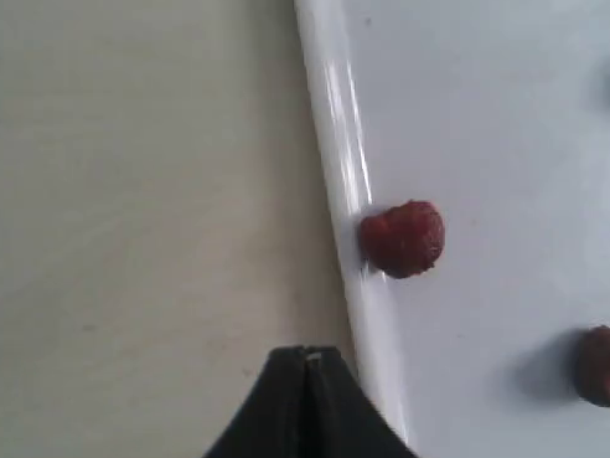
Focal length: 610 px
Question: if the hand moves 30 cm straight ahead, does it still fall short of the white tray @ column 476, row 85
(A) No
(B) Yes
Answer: (A) No

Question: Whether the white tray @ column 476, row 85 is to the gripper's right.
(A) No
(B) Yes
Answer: (B) Yes

